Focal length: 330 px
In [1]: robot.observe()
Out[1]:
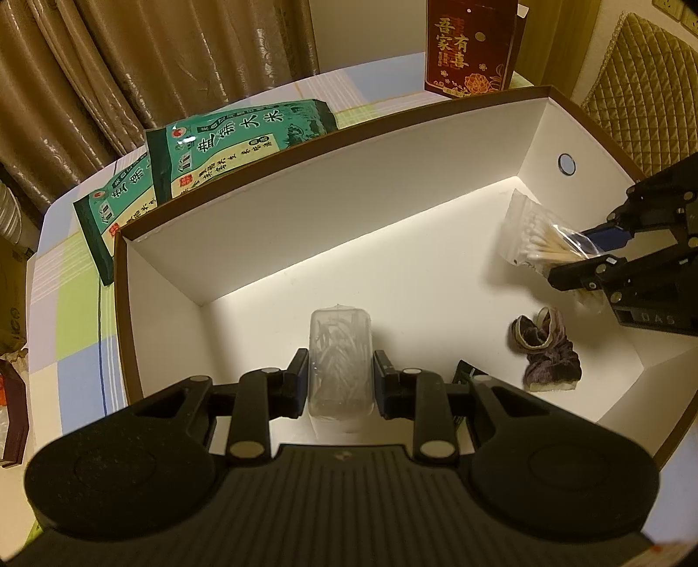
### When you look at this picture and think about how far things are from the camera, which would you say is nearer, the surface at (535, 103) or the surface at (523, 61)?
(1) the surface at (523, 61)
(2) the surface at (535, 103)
2

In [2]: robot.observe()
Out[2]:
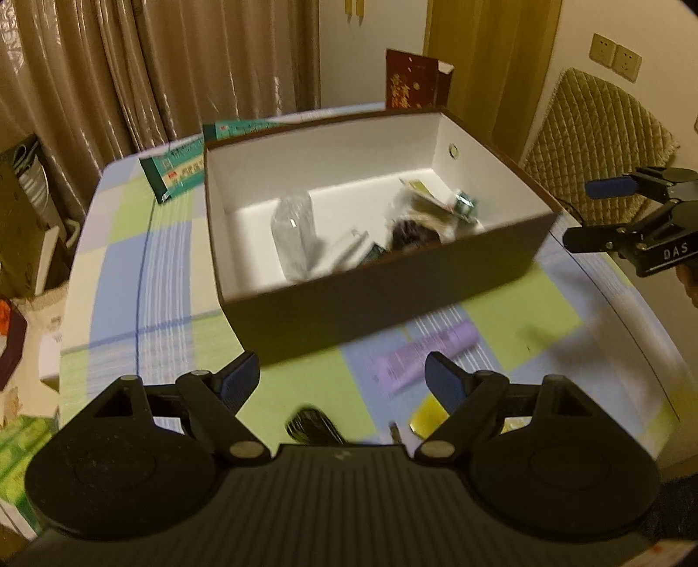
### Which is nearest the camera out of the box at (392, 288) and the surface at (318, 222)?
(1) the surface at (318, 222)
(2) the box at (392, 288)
2

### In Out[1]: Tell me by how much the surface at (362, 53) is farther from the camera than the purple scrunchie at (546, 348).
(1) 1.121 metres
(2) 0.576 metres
2

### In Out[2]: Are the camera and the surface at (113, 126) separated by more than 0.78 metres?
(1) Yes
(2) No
1

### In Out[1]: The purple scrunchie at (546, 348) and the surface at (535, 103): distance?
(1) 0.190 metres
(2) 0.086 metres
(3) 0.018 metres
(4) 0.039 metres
1

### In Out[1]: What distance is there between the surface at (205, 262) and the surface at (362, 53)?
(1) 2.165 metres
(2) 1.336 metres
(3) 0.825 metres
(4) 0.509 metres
3

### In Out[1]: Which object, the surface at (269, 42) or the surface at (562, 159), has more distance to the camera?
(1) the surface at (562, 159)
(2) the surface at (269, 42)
2

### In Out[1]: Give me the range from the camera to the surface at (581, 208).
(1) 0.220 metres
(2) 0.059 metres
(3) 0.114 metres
1

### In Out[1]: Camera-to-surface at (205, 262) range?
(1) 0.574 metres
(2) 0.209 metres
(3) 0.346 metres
2

